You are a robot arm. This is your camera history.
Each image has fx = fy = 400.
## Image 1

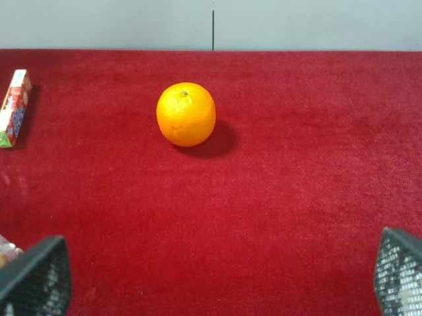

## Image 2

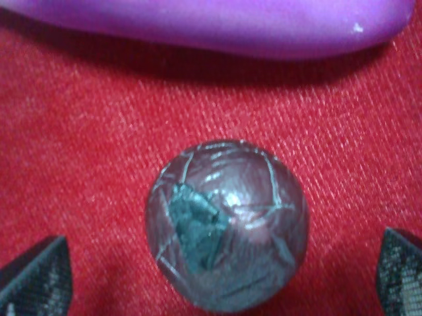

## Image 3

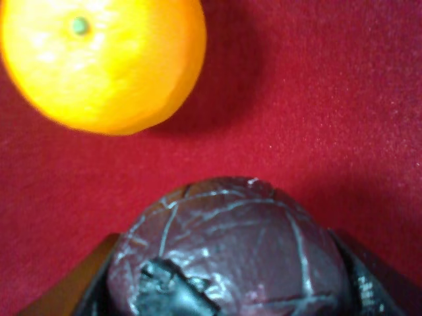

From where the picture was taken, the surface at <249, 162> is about 8.0 in away.
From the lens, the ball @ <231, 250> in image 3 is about 3.1 in away.
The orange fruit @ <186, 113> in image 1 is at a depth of 18.3 in.
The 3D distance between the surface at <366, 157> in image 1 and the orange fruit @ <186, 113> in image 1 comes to 9.2 in.
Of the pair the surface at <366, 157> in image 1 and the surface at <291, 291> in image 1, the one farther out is the surface at <366, 157> in image 1.
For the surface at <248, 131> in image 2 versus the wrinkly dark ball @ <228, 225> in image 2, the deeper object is the surface at <248, 131> in image 2.
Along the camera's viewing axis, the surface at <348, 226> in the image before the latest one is 6.9 in out.
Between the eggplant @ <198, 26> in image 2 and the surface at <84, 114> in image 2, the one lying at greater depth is the surface at <84, 114> in image 2.
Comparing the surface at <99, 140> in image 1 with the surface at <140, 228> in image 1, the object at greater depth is the surface at <99, 140> in image 1.
